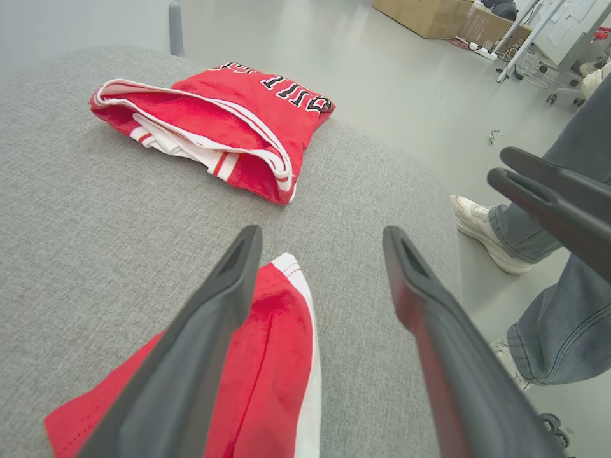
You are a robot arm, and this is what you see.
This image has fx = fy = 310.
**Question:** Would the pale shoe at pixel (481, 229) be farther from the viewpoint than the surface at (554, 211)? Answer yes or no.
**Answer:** yes

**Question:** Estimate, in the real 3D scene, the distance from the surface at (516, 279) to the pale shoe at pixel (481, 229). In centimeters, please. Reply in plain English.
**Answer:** The Euclidean distance from the surface at (516, 279) to the pale shoe at pixel (481, 229) measures 15.0 cm.

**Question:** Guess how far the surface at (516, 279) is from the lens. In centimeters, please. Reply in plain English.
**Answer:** The camera sees the surface at (516, 279) at a depth of 76.7 cm.

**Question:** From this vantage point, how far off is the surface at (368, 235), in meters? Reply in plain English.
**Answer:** Looking through the camera, the surface at (368, 235) is about 0.261 m away.

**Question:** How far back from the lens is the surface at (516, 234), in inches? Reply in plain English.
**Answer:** Measured from the camera, the surface at (516, 234) is 28.4 in away.

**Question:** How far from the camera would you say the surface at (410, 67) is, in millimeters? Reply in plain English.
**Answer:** From the lens, the surface at (410, 67) is about 1709 mm away.

